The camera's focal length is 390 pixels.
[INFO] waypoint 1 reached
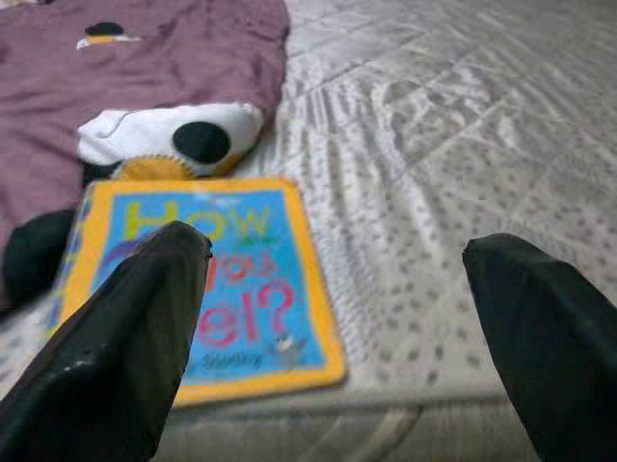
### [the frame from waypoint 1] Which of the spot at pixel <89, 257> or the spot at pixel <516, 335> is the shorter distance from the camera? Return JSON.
{"estimate": "spot at pixel <516, 335>"}

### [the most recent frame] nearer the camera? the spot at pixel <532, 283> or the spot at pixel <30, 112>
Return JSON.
{"estimate": "spot at pixel <532, 283>"}

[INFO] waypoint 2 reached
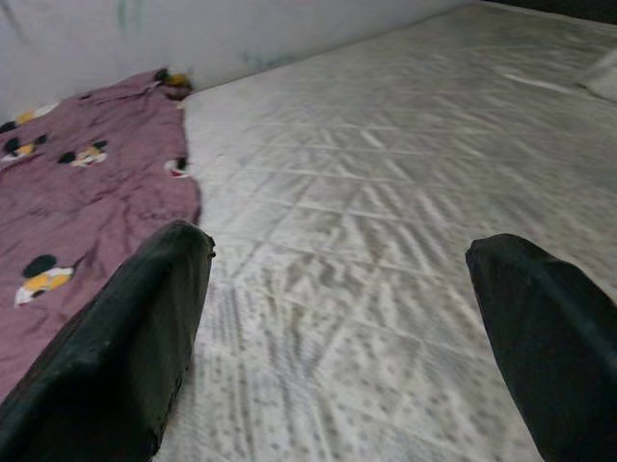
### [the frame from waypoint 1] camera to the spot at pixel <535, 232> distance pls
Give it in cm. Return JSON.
{"estimate_cm": 31.5}

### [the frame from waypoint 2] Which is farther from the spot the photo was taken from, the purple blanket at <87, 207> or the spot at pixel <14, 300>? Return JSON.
{"estimate": "purple blanket at <87, 207>"}

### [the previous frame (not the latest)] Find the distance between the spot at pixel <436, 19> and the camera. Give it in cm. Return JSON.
{"estimate_cm": 72.0}

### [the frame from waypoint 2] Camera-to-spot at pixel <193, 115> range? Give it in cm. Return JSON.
{"estimate_cm": 112.0}

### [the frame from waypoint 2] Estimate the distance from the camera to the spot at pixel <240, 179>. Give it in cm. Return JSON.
{"estimate_cm": 79.7}

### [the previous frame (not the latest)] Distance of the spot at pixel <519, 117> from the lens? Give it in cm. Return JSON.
{"estimate_cm": 45.0}

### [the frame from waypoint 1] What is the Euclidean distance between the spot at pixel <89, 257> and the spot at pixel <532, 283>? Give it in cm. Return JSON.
{"estimate_cm": 26.7}

